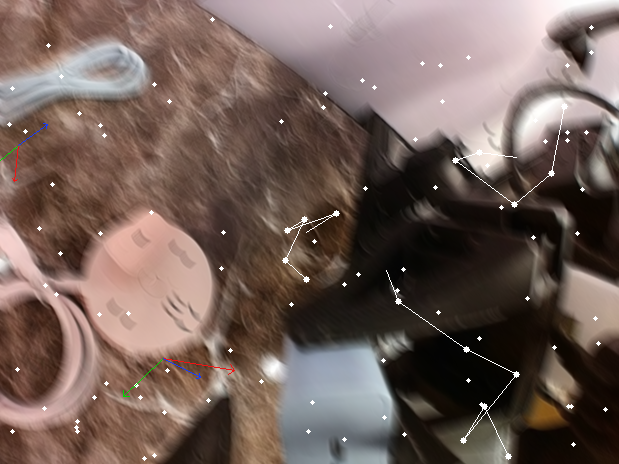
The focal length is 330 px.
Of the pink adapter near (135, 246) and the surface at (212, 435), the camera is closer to the surface at (212, 435).
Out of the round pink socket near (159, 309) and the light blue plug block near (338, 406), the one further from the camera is the round pink socket.
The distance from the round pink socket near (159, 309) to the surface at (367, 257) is 16.3 centimeters.
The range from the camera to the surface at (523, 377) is 9.7 centimeters.
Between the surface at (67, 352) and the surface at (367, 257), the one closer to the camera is the surface at (367, 257).
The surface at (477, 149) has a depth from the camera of 33.7 centimeters.
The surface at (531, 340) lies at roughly 9.4 centimeters from the camera.
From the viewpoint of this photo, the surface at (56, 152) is 22.6 centimeters away.
